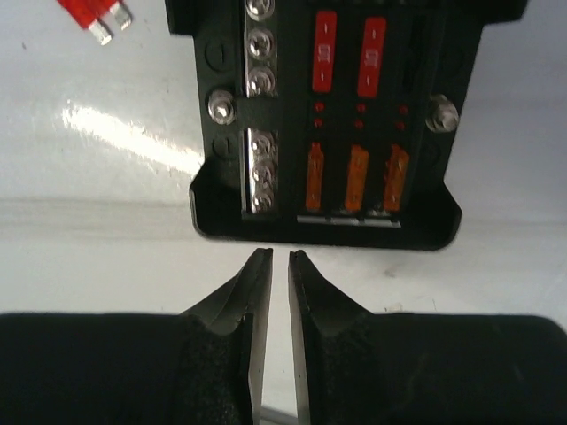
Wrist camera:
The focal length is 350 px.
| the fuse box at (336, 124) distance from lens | 0.105m. |
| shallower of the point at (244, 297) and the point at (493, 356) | The point at (493, 356). |
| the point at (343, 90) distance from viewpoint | 0.100m. |
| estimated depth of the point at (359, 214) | 0.119m. |
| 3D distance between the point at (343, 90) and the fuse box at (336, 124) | 0.010m. |
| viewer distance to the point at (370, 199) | 0.115m. |
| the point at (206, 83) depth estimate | 0.119m. |
